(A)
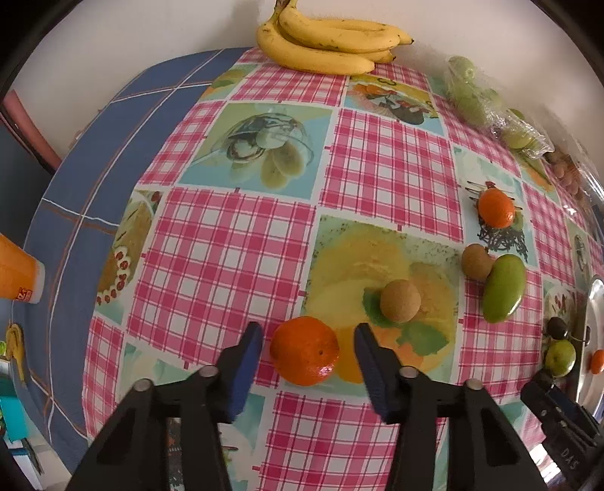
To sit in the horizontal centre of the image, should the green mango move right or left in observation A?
left
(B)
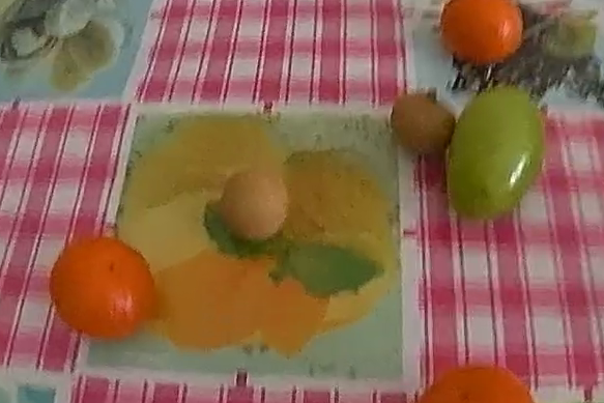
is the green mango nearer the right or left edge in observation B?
right
